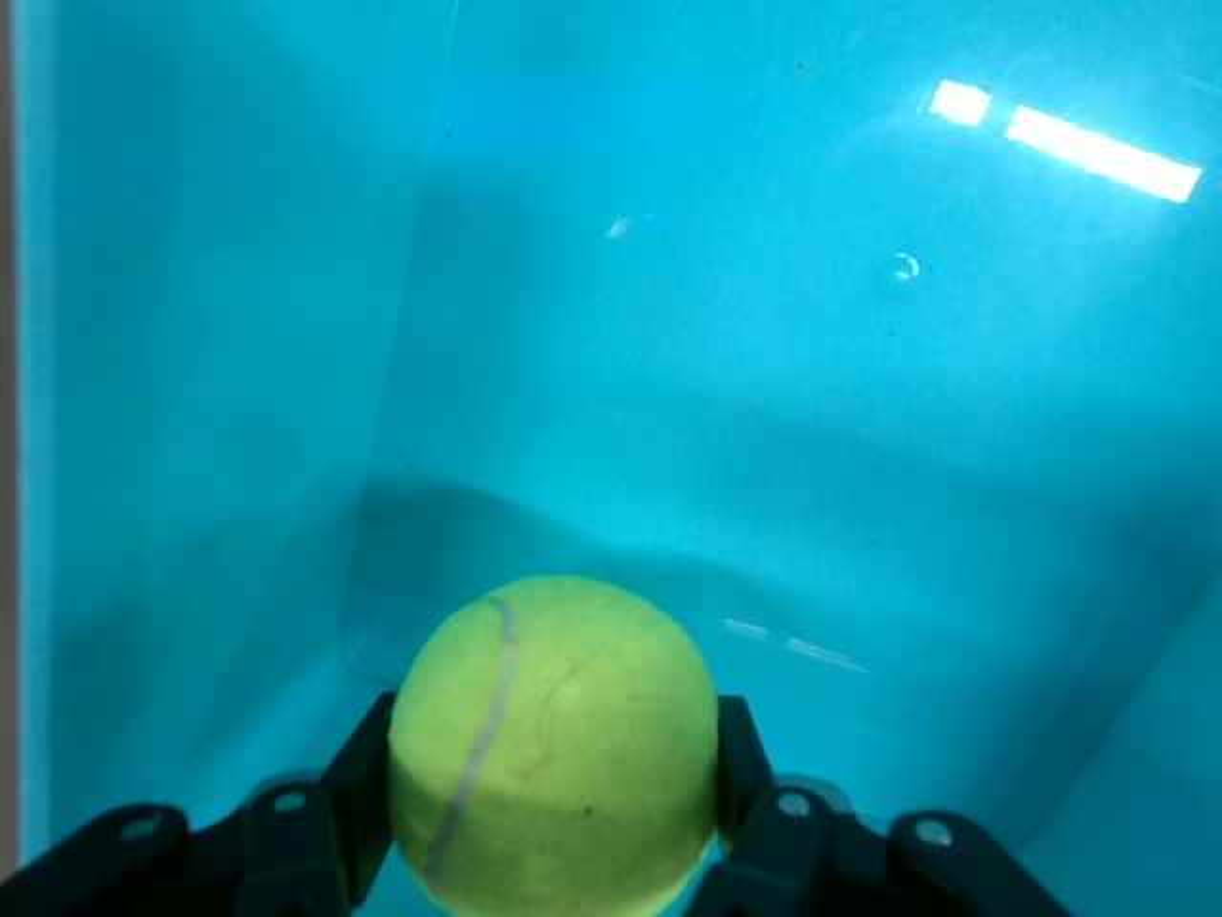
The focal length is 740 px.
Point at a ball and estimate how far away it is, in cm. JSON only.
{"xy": [554, 768], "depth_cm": 12.4}
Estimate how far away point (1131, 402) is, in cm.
17.7
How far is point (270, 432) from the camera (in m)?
0.139
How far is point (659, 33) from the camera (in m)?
0.155
